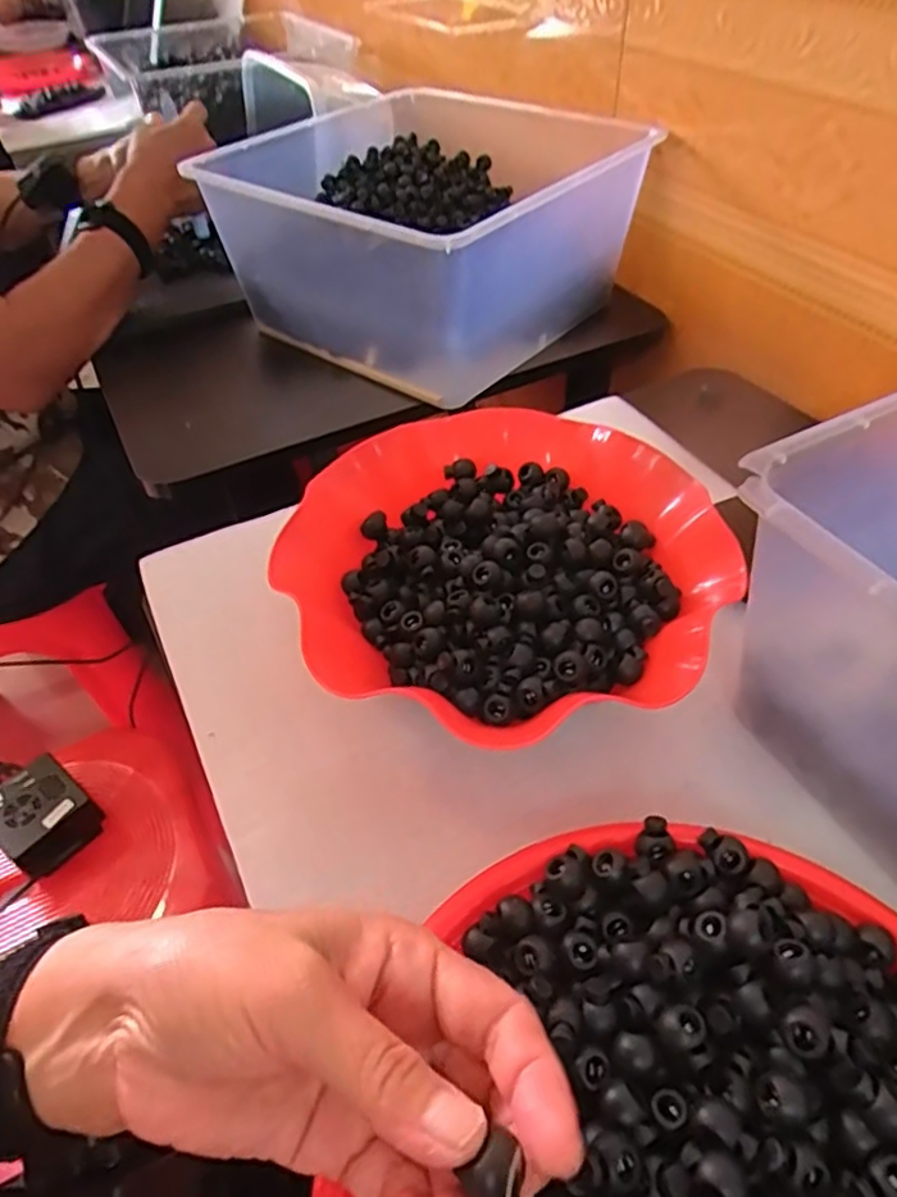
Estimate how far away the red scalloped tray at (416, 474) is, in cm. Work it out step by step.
Endpoints: (267, 577), (746, 577)
Real span ≈ 26.0 cm
Span in pixels = 746 - 267 = 479 px
Focal length ≈ 720 px
Distance = focal length × real span / span in pixels = 720 × 26.0 / 479 = 39.1 cm
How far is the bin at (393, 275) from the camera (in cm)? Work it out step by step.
Endpoints: (181, 169), (646, 169)
Real span ≈ 42.5 cm
Span in pixels = 646 - 181 = 465 px
Distance = focal length × real span / span in pixels = 720 × 42.5 / 465 = 65.8 cm
